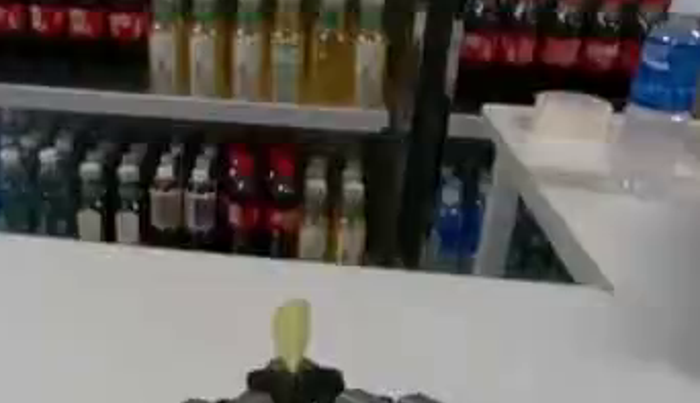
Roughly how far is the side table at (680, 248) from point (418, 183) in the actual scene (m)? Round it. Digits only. 0.6
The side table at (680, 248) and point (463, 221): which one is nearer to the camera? side table at (680, 248)
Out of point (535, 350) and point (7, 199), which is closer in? point (535, 350)
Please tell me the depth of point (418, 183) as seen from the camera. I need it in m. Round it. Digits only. 1.2
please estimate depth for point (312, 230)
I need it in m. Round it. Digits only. 1.3
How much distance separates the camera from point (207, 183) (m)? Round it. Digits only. 1.3
